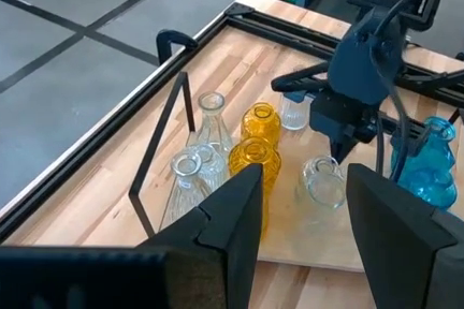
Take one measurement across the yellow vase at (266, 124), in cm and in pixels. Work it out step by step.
Actual size ≈ 5.8 cm
Edges: (242, 118), (280, 128)
Size in the image = sqrt((280 - 242)^2 + (128 - 118)^2) = 39 px
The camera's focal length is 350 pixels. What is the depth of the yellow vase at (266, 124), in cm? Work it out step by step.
Depth = focal length * actual size / size in the image = 350 * 5.8 / 39 = 52.1 cm
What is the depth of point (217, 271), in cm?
5.4
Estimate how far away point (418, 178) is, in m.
0.482
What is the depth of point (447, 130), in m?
0.493
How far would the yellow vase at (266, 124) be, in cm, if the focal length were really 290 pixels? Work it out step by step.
Depth = focal length * actual size / size in the image = 290 * 5.8 / 39 = 43.1 cm
